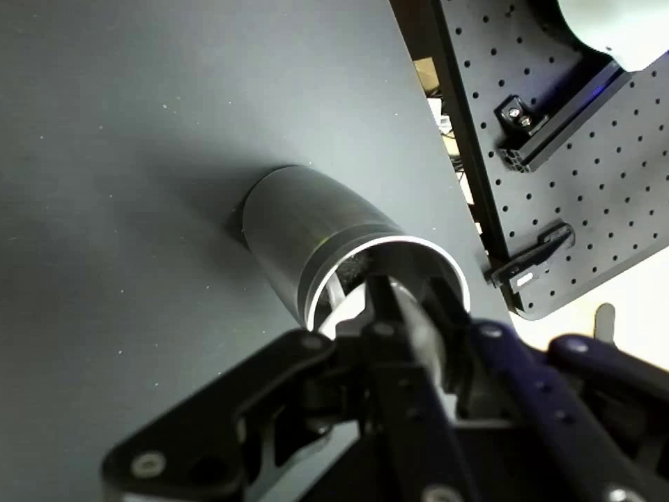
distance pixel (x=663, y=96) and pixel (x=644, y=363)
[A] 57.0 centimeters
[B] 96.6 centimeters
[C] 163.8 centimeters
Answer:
[A]
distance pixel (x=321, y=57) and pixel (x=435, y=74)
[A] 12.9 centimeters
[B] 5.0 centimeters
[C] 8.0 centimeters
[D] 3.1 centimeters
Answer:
[A]
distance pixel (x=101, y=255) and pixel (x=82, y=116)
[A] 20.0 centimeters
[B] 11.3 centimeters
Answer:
[B]
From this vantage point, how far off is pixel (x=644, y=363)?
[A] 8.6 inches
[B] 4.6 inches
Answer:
[B]
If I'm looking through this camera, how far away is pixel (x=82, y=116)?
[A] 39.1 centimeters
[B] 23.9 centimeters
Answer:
[A]
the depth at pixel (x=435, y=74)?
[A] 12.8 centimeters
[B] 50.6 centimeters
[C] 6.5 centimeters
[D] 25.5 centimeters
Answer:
[B]
